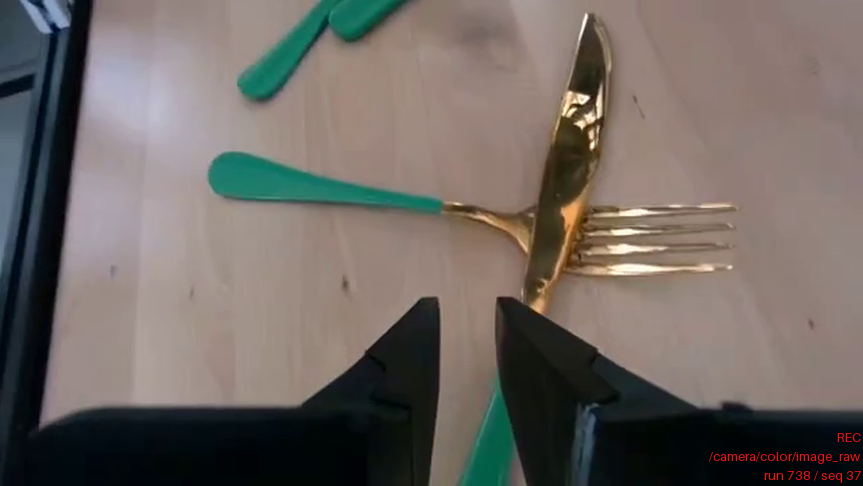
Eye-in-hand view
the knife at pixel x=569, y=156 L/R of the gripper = Right
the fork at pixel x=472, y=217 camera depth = 16.9 cm
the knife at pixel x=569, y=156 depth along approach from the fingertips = 7.1 cm
